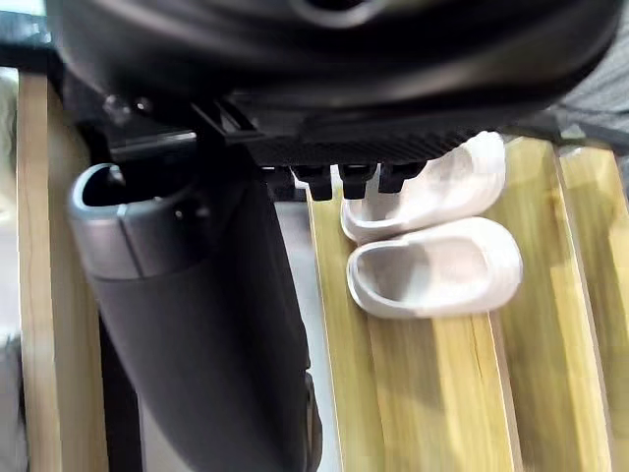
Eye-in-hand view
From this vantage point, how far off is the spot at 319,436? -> 10.7 cm.
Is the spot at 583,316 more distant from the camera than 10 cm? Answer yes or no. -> Yes.
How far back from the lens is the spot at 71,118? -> 18.0 cm.
